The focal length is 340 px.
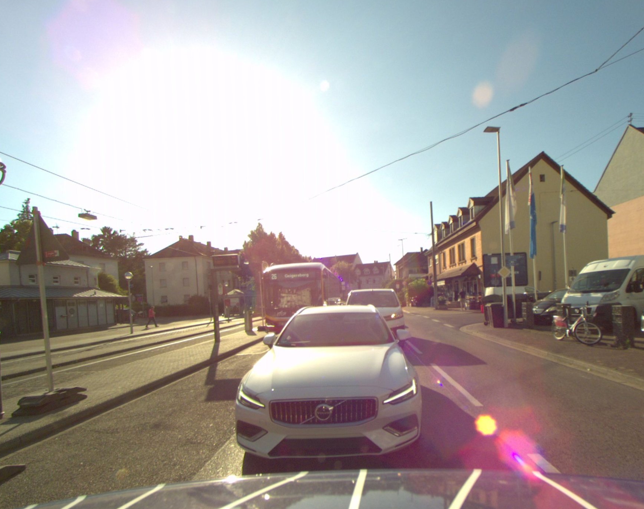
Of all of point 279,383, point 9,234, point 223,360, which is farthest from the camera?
point 9,234

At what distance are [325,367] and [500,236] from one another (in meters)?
28.6

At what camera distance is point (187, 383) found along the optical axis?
7.57 m

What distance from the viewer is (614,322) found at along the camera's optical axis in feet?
24.0

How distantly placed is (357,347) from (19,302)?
28628 millimetres

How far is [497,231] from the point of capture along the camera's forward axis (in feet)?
90.6

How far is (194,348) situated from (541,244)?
27741 mm

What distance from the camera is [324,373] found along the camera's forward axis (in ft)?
10.9

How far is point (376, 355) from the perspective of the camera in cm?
397

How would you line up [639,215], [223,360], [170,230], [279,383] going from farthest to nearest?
[639,215], [170,230], [223,360], [279,383]

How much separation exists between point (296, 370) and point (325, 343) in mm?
1634

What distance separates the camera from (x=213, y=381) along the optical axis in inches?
296

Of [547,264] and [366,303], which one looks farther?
[547,264]

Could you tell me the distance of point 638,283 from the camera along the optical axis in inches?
371

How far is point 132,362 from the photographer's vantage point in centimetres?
1113

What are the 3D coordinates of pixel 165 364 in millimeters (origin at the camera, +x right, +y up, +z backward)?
(-4137, -3008, -9349)

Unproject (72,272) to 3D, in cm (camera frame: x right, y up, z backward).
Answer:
(-2128, -186, -3234)

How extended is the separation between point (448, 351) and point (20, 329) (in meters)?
28.8

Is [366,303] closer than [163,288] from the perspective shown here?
Yes

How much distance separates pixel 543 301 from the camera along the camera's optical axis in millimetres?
13717

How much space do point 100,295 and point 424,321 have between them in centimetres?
2841

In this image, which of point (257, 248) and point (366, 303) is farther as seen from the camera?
point (257, 248)

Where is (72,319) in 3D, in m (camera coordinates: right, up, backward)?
(-19.55, -5.38, -29.15)
